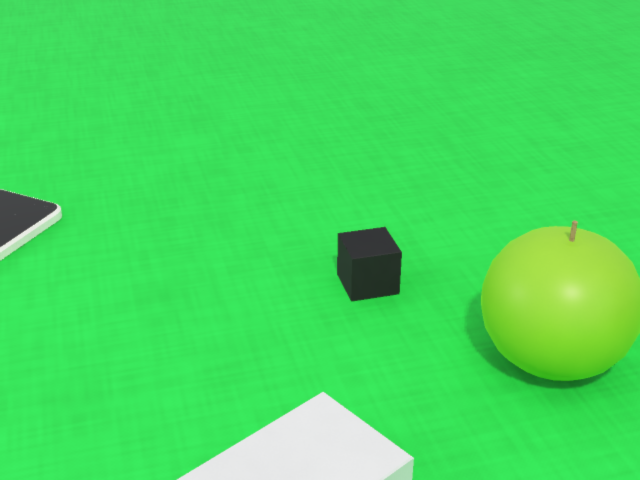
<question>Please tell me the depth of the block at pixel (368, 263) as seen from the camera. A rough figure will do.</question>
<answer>0.50 metres</answer>
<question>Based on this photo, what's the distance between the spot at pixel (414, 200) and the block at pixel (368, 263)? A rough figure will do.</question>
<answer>0.13 metres</answer>
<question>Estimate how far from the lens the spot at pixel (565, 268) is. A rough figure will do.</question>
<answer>0.41 metres</answer>
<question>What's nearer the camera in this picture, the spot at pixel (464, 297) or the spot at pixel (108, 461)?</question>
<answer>the spot at pixel (108, 461)</answer>
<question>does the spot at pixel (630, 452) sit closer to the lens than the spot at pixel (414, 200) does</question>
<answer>yes</answer>
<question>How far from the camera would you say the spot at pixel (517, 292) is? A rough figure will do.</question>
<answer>0.42 metres</answer>
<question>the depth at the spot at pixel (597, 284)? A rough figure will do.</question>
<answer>0.41 metres</answer>
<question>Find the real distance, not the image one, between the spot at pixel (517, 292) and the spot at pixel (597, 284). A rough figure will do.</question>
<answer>0.04 metres</answer>
